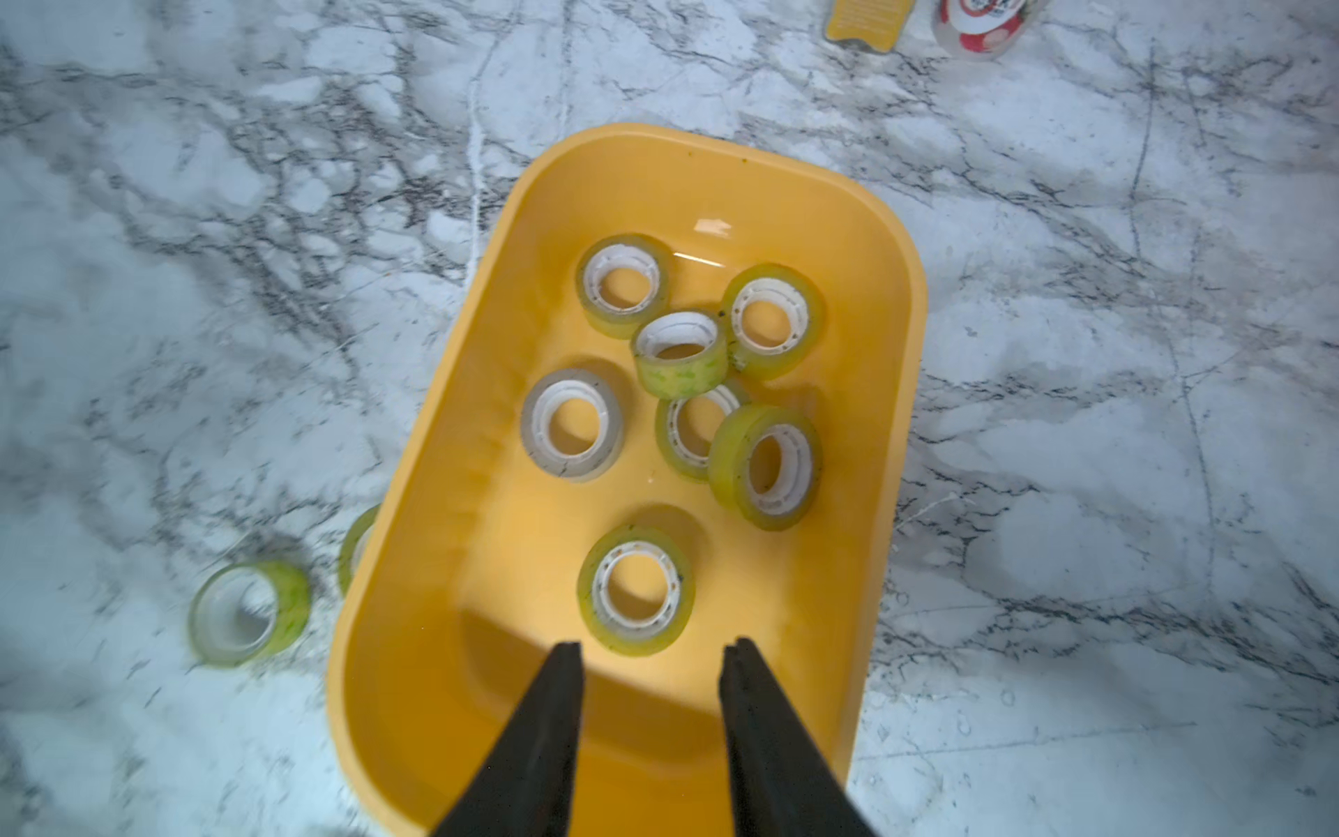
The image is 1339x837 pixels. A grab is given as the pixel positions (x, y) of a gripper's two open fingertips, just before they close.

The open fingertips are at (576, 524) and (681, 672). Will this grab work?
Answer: Yes

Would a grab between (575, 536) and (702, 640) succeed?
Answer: Yes

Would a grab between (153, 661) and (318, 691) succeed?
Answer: No

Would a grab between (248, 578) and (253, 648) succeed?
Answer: No

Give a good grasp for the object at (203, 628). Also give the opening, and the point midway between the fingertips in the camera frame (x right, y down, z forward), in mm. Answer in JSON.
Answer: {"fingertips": [[257, 687], [265, 536]], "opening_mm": 61, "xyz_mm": [-179, 85, 213]}

